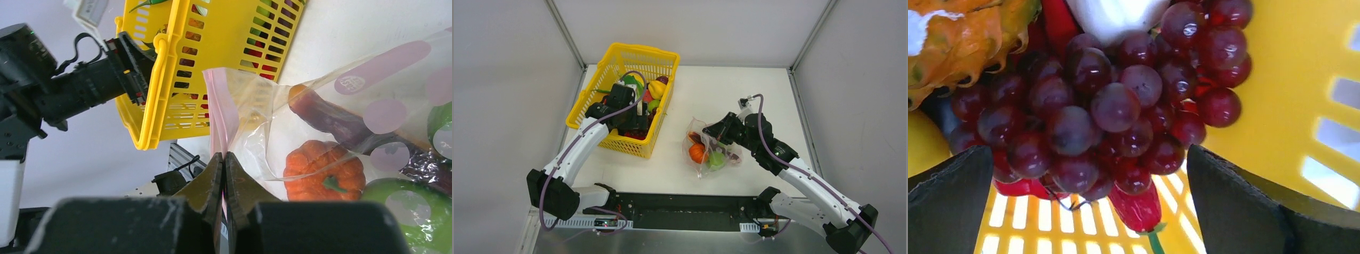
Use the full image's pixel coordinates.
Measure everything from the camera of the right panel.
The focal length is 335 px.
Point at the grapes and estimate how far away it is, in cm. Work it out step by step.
Pixel: (1101, 109)
Opposite edges: (1098, 126), (1131, 90)
Size in the image = sqrt((1131 - 1098)^2 + (126 - 90)^2) = 49 px
Real size ≈ 2.0 cm
Distance from the camera = focal length * real size / size in the image = 335 * 2.0 / 49 = 13.7 cm
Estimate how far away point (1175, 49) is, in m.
0.158
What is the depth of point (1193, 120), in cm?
16.7
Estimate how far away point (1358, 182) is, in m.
0.109
